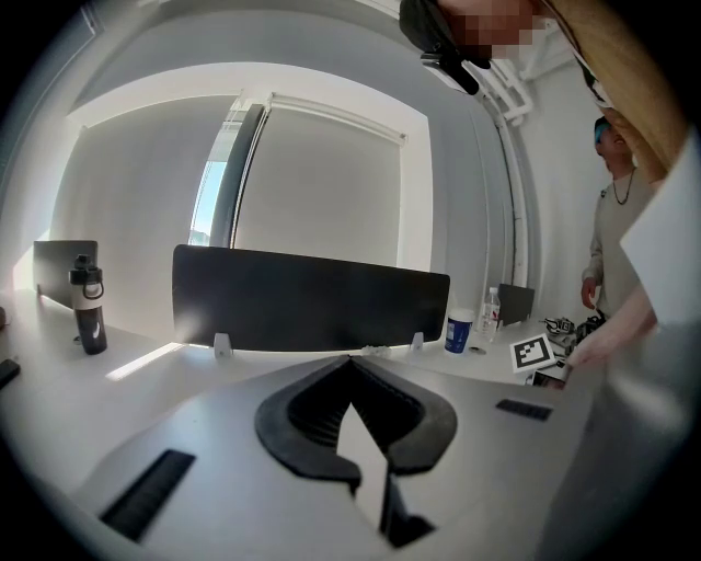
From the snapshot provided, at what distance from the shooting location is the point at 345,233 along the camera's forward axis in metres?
0.67

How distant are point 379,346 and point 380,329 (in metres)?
0.05

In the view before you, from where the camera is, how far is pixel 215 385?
0.718 ft

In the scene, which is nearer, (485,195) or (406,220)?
(406,220)

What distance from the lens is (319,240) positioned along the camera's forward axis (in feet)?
2.06

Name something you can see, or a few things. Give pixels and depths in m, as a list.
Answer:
- black divider panel [308, 296]: 0.378 m

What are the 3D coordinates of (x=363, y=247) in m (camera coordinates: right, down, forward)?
(0.052, -0.134, 0.697)

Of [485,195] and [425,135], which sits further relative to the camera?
[485,195]

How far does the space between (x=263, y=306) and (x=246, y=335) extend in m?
0.09

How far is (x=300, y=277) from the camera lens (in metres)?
0.37

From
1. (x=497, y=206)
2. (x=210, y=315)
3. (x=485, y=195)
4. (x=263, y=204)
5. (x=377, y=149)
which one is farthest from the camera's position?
(x=497, y=206)

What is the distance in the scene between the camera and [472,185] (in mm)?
722

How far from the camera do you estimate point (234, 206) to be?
0.52 meters

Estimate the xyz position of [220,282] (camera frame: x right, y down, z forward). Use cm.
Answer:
(-28.8, 0.8, 31.1)

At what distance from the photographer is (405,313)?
0.47 m

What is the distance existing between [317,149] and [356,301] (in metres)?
0.66

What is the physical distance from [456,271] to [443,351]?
0.38 metres

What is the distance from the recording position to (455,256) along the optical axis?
26.33 inches
